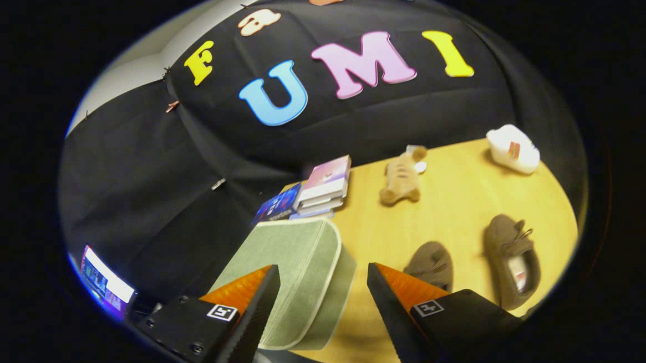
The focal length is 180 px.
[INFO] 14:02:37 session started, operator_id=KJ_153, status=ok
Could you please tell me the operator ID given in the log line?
KJ_153
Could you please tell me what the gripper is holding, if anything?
It isn't holding anything.
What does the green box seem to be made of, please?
Fabric
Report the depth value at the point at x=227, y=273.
About 11.2 inches.
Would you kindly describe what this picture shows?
A fisheye view shows an open gripper with orange pads above a light wooden table with a green box, books, a tan plush toy, a pair of brown shoes and a white item, with colourful letters on a black cloth behind.
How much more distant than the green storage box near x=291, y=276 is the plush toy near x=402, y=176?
About 10.2 inches.
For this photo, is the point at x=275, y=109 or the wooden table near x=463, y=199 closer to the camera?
The wooden table near x=463, y=199.
